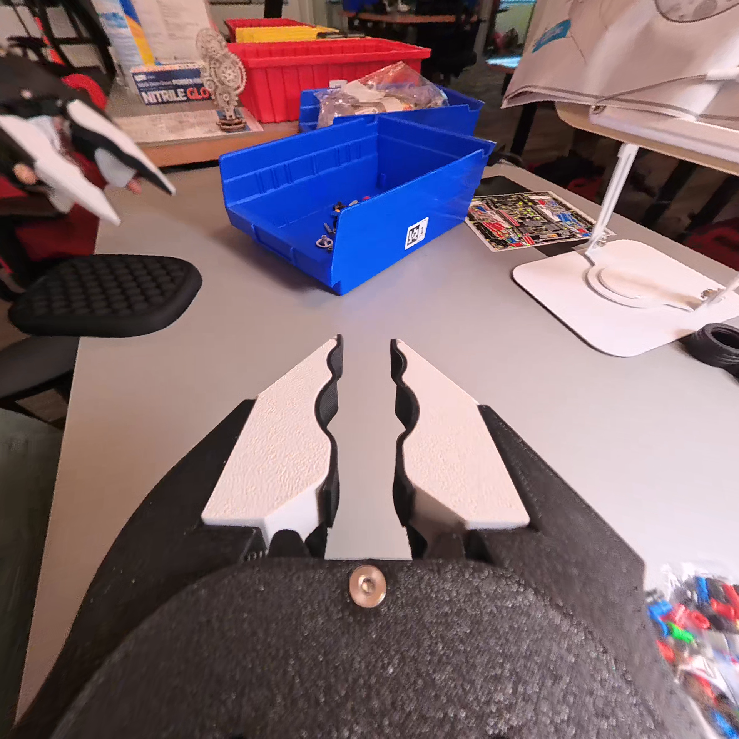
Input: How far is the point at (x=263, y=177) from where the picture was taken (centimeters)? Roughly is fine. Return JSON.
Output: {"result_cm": 40}
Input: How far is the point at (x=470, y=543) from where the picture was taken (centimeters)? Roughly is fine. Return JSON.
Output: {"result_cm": 6}
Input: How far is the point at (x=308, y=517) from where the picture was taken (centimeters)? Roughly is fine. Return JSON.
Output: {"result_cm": 7}
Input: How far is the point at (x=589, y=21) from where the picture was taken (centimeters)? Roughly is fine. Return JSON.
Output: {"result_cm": 28}
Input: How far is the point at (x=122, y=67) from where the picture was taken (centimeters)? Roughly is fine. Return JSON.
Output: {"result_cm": 80}
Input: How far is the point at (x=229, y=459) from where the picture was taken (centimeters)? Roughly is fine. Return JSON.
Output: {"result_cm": 8}
